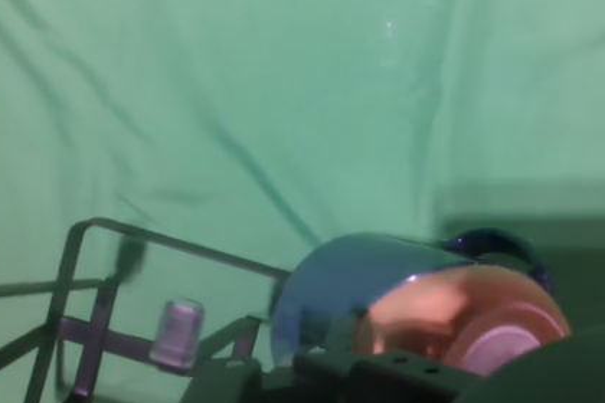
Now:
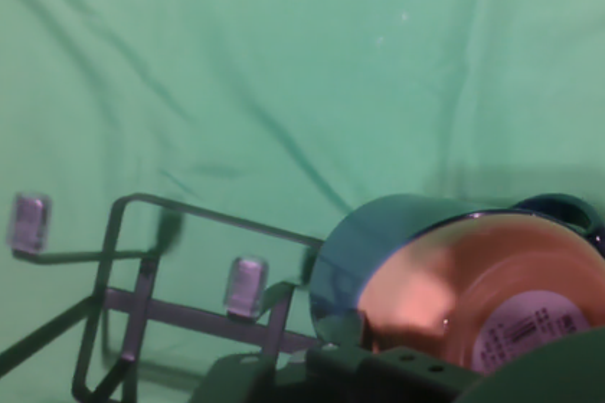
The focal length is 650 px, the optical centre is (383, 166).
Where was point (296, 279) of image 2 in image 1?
[263, 314]
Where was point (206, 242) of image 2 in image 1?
[169, 270]
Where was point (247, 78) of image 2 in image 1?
[211, 99]
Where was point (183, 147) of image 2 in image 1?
[143, 171]
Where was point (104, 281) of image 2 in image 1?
[59, 310]
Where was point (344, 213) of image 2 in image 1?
[312, 246]
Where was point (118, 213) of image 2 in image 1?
[77, 239]
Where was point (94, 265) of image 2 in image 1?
[45, 295]
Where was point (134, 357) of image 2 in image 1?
[88, 392]
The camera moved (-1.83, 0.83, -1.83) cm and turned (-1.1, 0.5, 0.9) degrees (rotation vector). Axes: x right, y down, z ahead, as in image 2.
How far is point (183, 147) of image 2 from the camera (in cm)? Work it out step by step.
Same point in image 1: (143, 171)
Lens distortion: small
Corrected for the turn = (143, 171) rotated by (1.1, -0.5, -0.9) degrees = (137, 162)
Disparity in x = 137 - 183 = -46 px
Pixels from centre = 137 - 383 = -246 px
Depth = (focal length · move right - pixels from centre · move ahead) / disparity = (650 · (-1.83) - (-246) · (-1.83)) / (-46) = (-1189.5 - 450.18) / (-46) = -1639.68 / (-46) = 35.6 cm
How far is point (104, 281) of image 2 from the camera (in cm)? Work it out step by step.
Same point in image 1: (59, 310)
Lens distortion: small
Corrected for the turn = (59, 310) rotated by (1.1, -0.5, -0.9) degrees = (55, 303)
Disparity in x = 55 - 104 = -49 px
Pixels from centre = 55 - 383 = -328 px
Depth = (focal length · move right - pixels from centre · move ahead) / disparity = (650 · (-1.83) - (-328) · (-1.83)) / (-49) = (-1189.5 - 600.24) / (-49) = -1789.74 / (-49) = 36.5 cm
